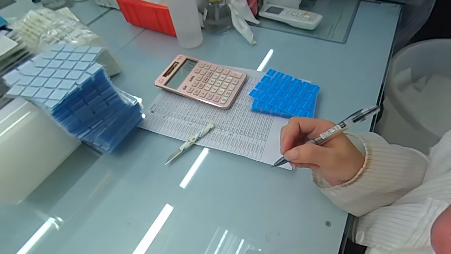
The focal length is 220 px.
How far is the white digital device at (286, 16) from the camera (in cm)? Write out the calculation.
Edges: (260, 9), (319, 23)
True span parallel to the image plane ≈ 15.9 cm
Apparent span = √((319 − 260)² + (23 − 9)²) = 61 px
Depth = focal length × true span / apparent span = 220 × 15.9 / 61 = 57.3 cm
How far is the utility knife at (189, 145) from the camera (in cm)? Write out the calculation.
Edges: (164, 164), (214, 124)
True span parallel to the image plane ≈ 11.4 cm
Apparent span = √((214 − 164)² + (164 − 124)²) = 64 px
Depth = focal length × true span / apparent span = 220 × 11.4 / 64 = 39.2 cm
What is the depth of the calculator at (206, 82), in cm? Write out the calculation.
Edges: (165, 68), (239, 92)
True span parallel to the image plane ≈ 16.6 cm
Apparent span = √((239 − 165)² + (92 − 68)²) = 78 px
Depth = focal length × true span / apparent span = 220 × 16.6 / 78 = 46.8 cm
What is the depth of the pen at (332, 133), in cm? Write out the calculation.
Edges: (272, 166), (379, 105)
True span parallel to the image plane ≈ 14.8 cm
Apparent span = √((379 − 272)² + (166 − 105)²) = 123 px
Depth = focal length × true span / apparent span = 220 × 14.8 / 123 = 26.5 cm
